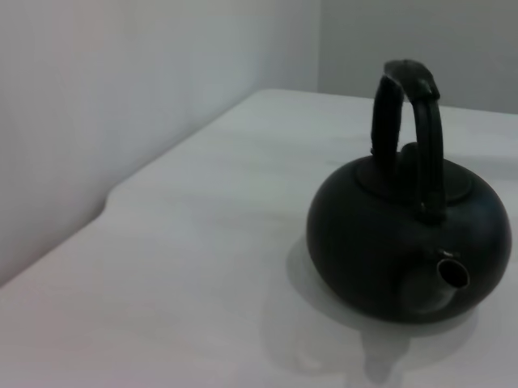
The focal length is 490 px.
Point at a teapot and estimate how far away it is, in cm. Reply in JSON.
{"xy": [405, 234], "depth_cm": 28.1}
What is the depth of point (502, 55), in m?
0.82
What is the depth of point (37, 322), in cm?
34.0
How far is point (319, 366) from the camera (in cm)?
29.7
